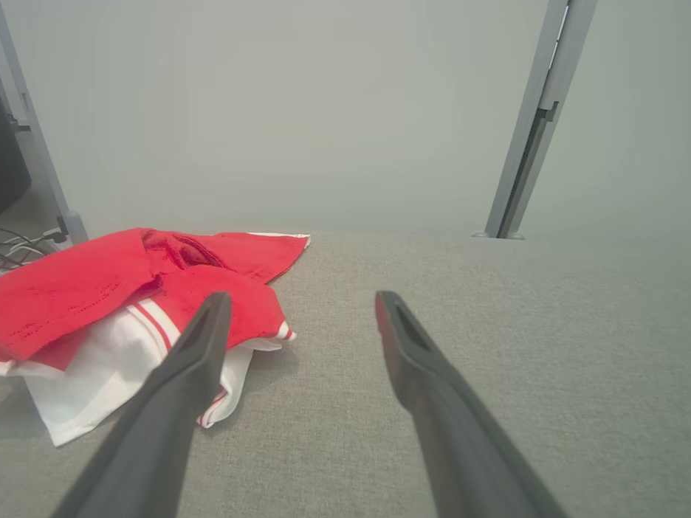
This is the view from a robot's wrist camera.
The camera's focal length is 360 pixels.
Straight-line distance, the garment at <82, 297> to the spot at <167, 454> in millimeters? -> They're about 214 mm apart.
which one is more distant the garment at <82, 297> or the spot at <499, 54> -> I'd go with the spot at <499, 54>.
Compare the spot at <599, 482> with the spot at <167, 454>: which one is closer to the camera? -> the spot at <167, 454>
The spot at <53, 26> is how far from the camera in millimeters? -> 614 mm.
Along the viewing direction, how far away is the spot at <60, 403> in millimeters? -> About 225 mm from the camera.
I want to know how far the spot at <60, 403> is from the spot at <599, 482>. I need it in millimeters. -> About 352 mm.
